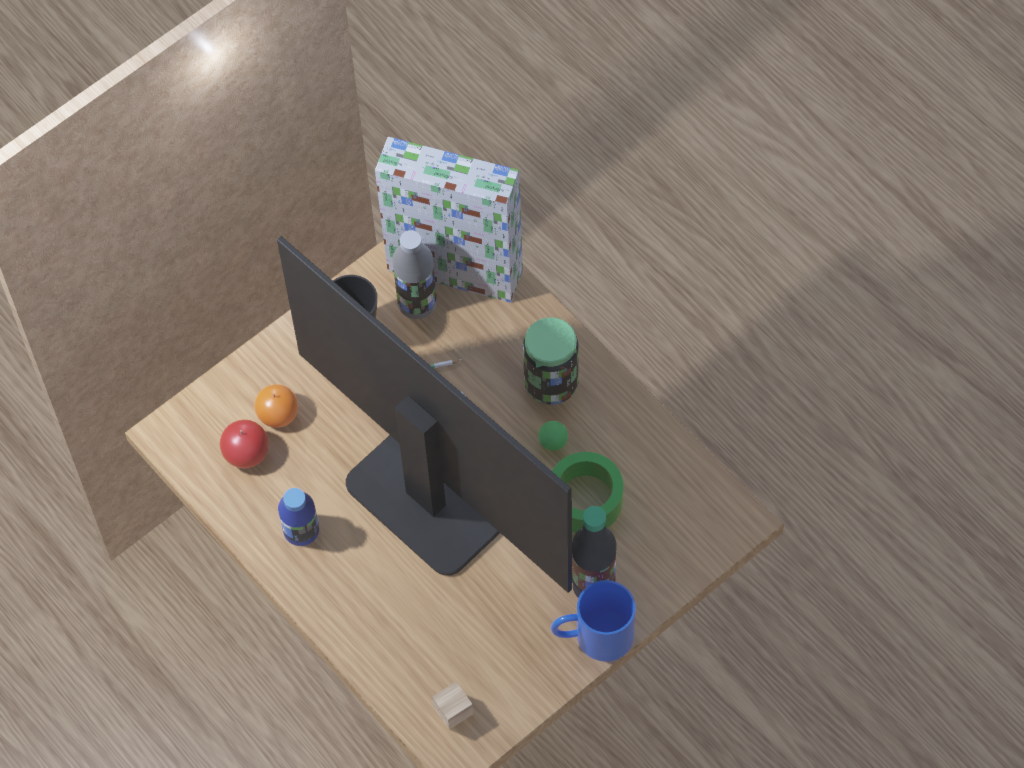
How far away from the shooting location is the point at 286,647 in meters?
4.766

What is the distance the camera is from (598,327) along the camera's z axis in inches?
198.22

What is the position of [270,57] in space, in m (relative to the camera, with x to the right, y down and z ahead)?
(-0.349, -0.472, 4.020)

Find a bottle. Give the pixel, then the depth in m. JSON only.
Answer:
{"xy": [414, 277], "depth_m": 3.962}

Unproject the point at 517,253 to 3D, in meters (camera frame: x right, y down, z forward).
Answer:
(0.008, -0.189, 4.021)

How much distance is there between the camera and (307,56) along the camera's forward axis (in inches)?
161.02

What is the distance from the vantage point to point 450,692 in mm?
3767

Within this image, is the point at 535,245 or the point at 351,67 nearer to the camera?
the point at 351,67

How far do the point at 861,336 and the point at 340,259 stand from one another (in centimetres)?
100.0

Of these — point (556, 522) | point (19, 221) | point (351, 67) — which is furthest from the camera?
point (351, 67)

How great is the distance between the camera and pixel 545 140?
5218 mm

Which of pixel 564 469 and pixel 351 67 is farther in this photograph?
pixel 351 67

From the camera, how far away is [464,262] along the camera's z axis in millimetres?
4016

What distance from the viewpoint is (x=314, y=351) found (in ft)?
12.768

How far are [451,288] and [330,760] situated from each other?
0.988 meters

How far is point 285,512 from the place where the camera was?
3842 millimetres

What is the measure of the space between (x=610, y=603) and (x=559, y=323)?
0.402 m

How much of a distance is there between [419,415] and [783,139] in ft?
5.638
